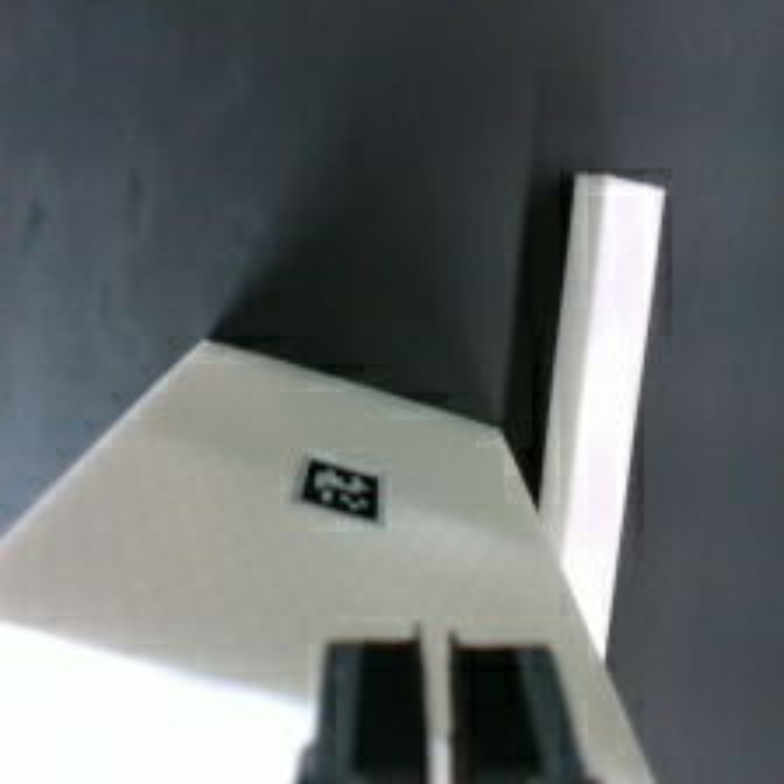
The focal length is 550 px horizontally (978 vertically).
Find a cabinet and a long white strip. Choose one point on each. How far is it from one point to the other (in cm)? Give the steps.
Cabinet: at (246, 495), depth ≈ 13.6 cm
Long white strip: at (607, 390), depth ≈ 19.3 cm
Gap in the image plane ≈ 11.1 cm
Depth gap = 19.3 − 13.6 = 5.7 cm
Total distance = √(gap in the image plane² + depth gap²) = √(11.1² + 5.7²) = 12.5 cm
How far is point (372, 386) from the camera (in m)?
0.222
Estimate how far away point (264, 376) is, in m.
0.201
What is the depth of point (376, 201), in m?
0.213
